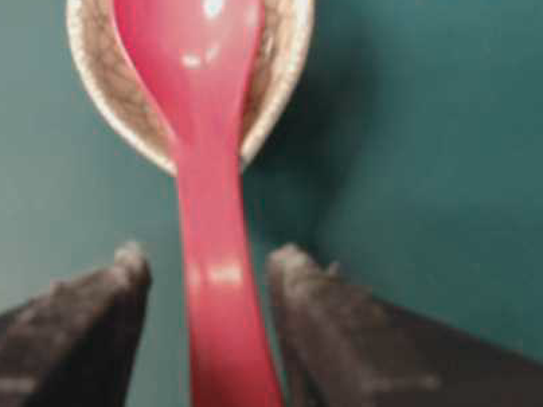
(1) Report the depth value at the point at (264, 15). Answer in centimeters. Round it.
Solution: roughly 23cm
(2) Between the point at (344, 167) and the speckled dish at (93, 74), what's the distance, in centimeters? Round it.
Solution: roughly 7cm
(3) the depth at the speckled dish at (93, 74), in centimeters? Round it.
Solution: roughly 23cm
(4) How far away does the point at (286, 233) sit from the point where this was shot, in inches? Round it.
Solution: roughly 9in
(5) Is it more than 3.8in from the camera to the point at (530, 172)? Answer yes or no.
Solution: yes
